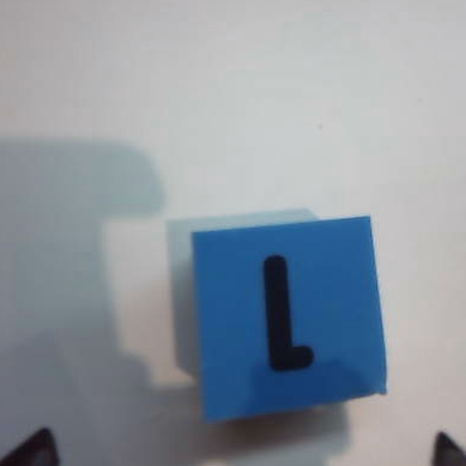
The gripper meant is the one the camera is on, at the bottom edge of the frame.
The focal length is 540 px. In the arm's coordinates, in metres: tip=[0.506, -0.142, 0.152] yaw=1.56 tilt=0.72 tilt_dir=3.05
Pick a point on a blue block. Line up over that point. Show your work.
Blue block: at (261, 369)
Going straight down, the gripper lands at: (244, 416)
Gap right in the picture ≈ 0.004 m
Gap up in the picture ≈ 0.012 m
Picture right, in the arm's axes = (cos(yaw), sin(yaw)) = (cos(1.56), sin(1.56)) = (0.011, 1.000)
Picture up, in the arm's axes = (-sin(yaw), cos(yaw)) = (-1.000, 0.011)
Move = gap right · picture right + gap up · picture up = 0.004 · (0.011, 1.000) + 0.012 · (-1.000, 0.011) = (-0.012, 0.004) m
Target = tip + move = (0.506, -0.142) + (-0.012, 0.004) = (0.494, -0.138) m
Distance to move = √((-0.012)² + 0.004²) = 0.013 m
Lined up before moving (within 0.02 m)? 0.013 < 0.02, so yes
